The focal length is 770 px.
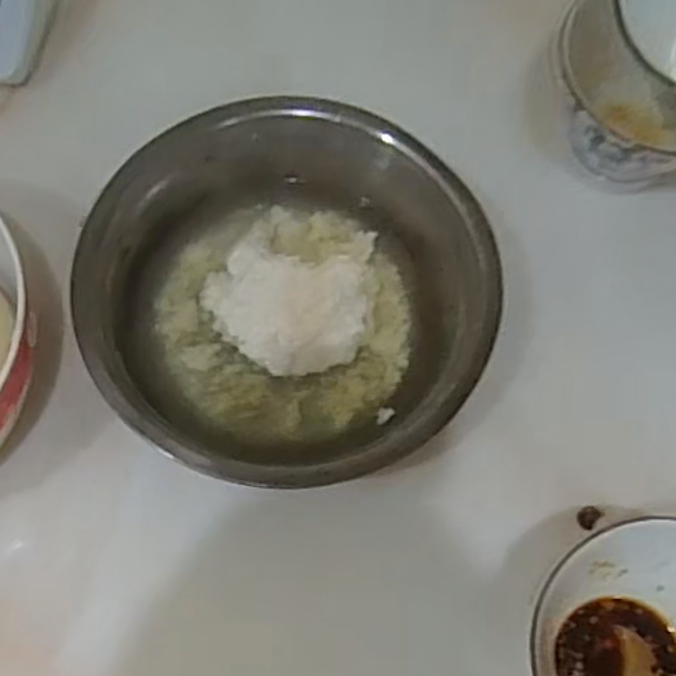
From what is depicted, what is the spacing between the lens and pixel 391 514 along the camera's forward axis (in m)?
0.436

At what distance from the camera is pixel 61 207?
1.686 ft

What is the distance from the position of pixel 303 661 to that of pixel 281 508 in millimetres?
86

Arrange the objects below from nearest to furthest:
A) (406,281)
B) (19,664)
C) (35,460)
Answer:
(19,664) < (35,460) < (406,281)

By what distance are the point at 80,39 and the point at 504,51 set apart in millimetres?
279

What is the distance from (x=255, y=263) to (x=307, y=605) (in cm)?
19.8

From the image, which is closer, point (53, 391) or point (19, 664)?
point (19, 664)

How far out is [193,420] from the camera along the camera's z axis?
1.431 feet

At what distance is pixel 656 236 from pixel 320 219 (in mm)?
202

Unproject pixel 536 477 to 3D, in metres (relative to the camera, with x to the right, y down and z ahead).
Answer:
(0.113, 0.082, 0.458)

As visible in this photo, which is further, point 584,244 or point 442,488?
point 584,244

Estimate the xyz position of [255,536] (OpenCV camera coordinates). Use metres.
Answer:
(-0.045, 0.111, 0.419)

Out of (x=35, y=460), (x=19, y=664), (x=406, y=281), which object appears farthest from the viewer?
(x=406, y=281)

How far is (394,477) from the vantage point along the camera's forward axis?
1.452ft

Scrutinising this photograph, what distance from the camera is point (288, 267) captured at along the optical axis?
0.457 metres

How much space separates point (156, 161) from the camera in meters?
0.456

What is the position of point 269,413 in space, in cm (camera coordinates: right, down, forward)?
(-4.0, 4.4, 44.7)

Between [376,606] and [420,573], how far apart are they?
0.101 feet

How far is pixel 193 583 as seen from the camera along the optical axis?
40.4 centimetres

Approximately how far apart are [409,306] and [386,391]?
5.5 centimetres

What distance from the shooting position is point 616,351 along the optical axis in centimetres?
49.5

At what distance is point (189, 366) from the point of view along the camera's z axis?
453mm

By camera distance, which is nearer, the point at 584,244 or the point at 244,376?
the point at 244,376
